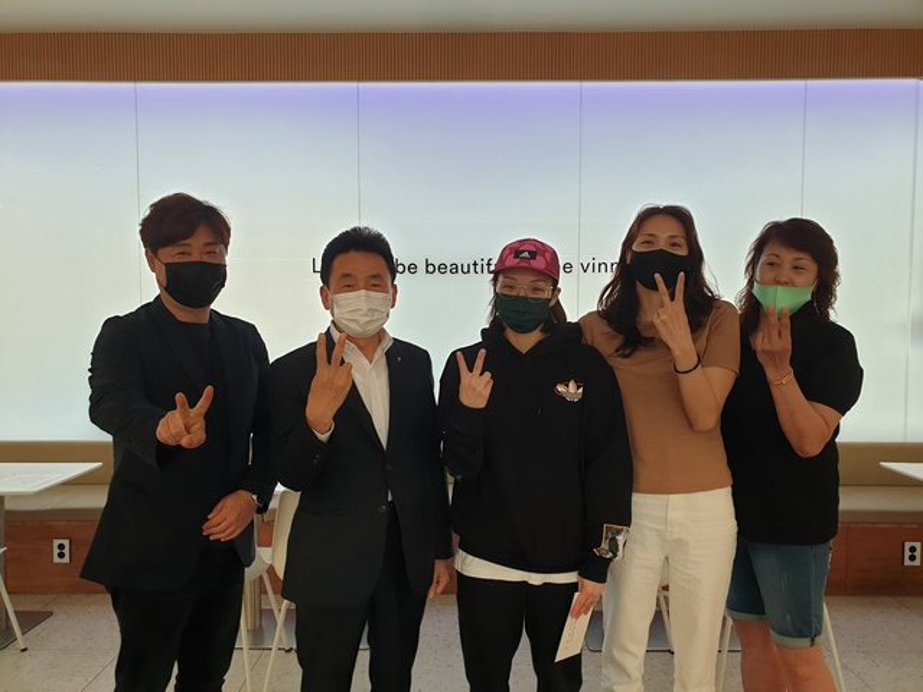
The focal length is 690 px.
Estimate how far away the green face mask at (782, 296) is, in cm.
168.0
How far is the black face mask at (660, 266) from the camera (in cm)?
166.0
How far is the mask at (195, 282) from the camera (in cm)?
158.0
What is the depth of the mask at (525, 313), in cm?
163.0
